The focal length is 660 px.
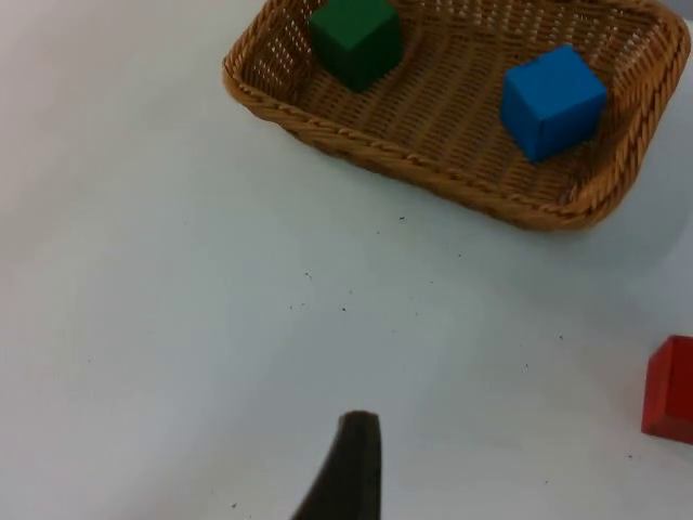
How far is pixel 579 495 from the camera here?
39.5cm

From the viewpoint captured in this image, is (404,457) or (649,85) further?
(649,85)

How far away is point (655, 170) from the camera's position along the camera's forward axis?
0.48 m

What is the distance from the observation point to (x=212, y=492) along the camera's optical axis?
1.385 ft

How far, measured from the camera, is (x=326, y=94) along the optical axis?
0.53m

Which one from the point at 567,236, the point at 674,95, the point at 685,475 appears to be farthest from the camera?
the point at 674,95

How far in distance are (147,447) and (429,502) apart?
0.19 meters

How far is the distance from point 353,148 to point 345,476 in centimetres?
37.1

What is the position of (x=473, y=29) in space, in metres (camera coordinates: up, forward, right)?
(0.201, 0.536, 0.104)

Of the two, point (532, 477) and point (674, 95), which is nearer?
point (532, 477)

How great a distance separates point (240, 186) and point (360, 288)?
13.3cm

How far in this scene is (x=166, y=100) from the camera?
568 mm

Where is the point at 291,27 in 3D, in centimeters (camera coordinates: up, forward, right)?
(19.8, 52.3, -4.2)

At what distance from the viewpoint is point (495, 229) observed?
1.565ft

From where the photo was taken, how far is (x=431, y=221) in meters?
0.49

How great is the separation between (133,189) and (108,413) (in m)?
0.18

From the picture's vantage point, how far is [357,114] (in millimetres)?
522

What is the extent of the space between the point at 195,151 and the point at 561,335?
318 millimetres

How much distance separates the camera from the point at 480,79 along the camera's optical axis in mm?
522

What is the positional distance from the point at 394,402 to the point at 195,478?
13.7 centimetres

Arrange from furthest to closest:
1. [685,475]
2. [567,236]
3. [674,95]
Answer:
[674,95]
[567,236]
[685,475]

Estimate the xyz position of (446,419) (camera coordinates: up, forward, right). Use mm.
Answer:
(-90, 423, 65)
